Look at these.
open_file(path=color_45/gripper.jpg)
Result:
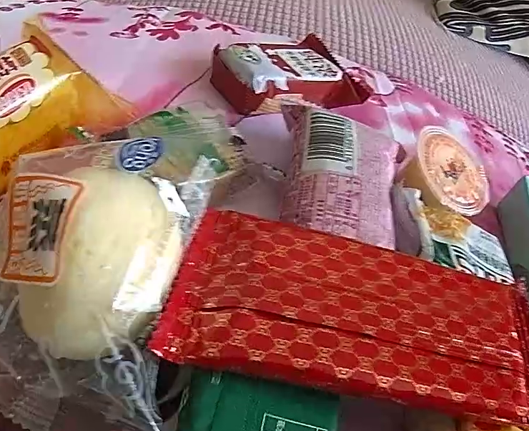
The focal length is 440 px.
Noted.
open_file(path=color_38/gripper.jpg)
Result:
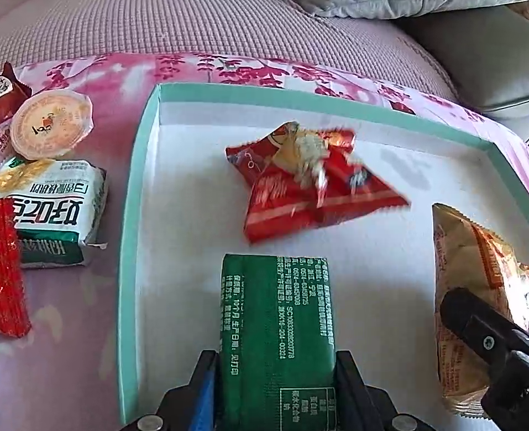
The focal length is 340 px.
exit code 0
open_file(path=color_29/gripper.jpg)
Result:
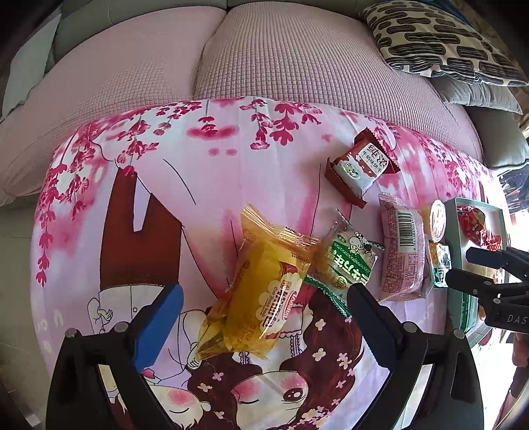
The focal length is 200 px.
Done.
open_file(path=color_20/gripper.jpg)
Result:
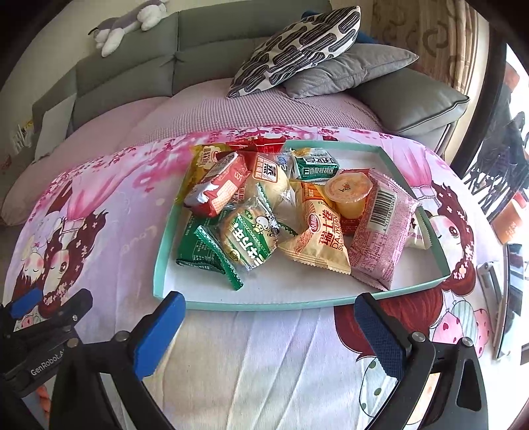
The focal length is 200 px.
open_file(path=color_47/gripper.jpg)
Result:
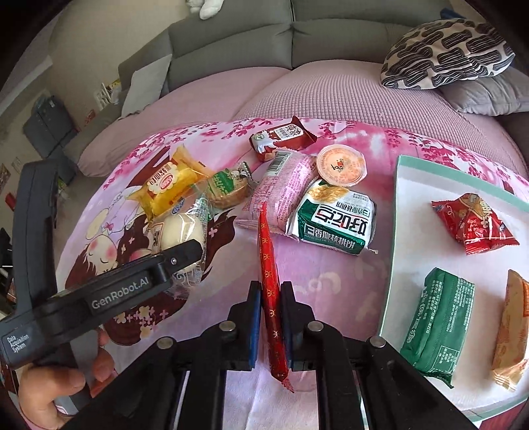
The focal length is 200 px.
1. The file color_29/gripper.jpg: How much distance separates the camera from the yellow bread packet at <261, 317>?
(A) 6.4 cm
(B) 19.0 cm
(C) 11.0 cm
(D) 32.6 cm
(C) 11.0 cm
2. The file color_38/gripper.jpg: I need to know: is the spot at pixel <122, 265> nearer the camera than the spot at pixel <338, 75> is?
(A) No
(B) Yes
(B) Yes
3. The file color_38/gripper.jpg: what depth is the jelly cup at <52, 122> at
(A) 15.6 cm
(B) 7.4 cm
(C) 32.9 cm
(A) 15.6 cm
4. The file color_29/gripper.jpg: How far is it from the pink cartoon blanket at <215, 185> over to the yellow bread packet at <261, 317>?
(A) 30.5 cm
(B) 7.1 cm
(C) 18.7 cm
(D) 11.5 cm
(D) 11.5 cm
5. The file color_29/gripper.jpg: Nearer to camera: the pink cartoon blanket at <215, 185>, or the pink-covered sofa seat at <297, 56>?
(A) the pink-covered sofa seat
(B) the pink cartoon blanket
(B) the pink cartoon blanket
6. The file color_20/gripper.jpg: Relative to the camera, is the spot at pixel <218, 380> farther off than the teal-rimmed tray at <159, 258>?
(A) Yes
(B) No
(B) No
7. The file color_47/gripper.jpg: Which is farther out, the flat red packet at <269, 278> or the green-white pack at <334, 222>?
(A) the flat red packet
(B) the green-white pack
(B) the green-white pack
